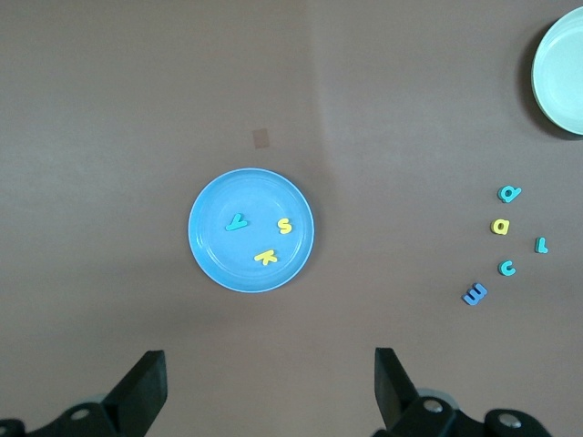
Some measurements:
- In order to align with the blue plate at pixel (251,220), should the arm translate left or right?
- left
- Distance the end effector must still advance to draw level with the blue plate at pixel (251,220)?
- approx. 0.413 meters
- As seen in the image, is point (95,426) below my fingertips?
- yes
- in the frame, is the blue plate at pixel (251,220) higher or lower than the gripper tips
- higher
